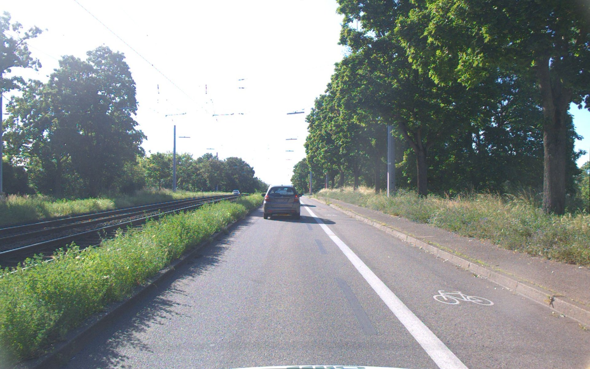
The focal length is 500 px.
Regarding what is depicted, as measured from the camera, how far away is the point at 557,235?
10.6 meters

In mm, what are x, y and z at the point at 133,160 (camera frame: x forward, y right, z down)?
(64991, -21844, -2652)

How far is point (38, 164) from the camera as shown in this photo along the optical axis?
5019cm

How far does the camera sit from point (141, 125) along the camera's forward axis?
4738cm

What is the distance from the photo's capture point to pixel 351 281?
26.1 ft

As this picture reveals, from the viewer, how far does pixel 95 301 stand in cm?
540

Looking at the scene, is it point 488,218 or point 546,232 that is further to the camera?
point 488,218

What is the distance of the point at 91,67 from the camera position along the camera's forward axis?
140ft

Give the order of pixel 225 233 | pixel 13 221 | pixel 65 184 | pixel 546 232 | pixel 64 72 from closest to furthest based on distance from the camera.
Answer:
1. pixel 546 232
2. pixel 225 233
3. pixel 13 221
4. pixel 64 72
5. pixel 65 184

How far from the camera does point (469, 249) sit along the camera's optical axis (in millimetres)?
11256

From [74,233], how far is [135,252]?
8.98 m

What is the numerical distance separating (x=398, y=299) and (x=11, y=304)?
4.62 m

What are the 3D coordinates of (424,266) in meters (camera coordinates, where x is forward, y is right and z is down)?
(9.74, 2.45, 1.59)

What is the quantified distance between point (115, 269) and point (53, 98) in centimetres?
4097

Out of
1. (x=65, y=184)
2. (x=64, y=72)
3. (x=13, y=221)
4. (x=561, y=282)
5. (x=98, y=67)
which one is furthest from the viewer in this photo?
(x=65, y=184)

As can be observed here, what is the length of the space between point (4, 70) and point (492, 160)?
27539mm

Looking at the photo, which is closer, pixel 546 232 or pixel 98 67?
pixel 546 232

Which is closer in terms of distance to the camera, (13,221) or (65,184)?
(13,221)

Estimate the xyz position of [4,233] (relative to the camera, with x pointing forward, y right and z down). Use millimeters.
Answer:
(15605, -9291, 1546)

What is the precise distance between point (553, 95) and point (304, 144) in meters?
60.1

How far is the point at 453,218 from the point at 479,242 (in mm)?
2841

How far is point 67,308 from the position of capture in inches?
187

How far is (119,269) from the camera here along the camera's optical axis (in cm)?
628
